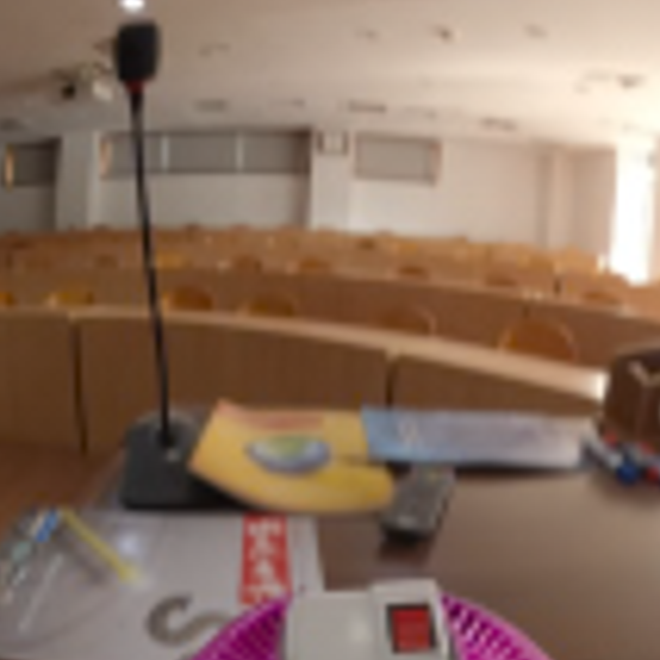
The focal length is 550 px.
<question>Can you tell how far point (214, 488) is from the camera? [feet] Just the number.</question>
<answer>1.7</answer>
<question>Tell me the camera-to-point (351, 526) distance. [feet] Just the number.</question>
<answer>1.6</answer>
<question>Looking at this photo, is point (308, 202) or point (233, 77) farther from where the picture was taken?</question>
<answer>point (308, 202)</answer>
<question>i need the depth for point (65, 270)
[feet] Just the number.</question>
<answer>13.5</answer>
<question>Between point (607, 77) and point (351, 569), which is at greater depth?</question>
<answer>point (607, 77)</answer>
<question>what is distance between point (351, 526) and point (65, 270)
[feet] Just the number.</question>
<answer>14.1</answer>
